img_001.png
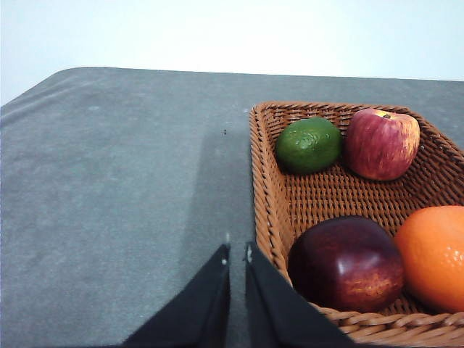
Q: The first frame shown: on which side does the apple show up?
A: right
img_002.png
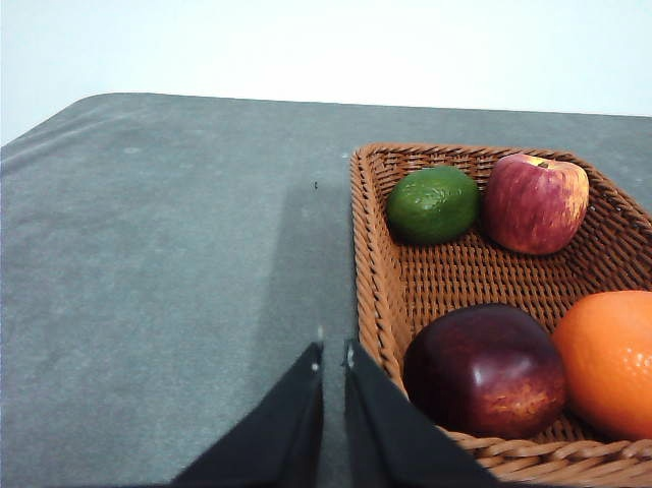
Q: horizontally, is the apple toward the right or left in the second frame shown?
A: right
